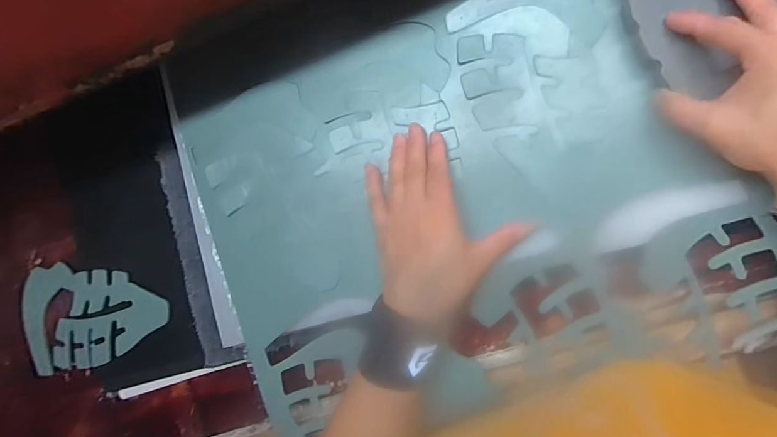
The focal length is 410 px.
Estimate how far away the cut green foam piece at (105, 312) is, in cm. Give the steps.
Edges: (22, 317), (170, 317)
Real span ~ 15.7 cm
Span in the image = 170 - 22 = 148 px
Distance = focal length * real span / span in the image = 410 * 15.7 / 148 = 43.5 cm
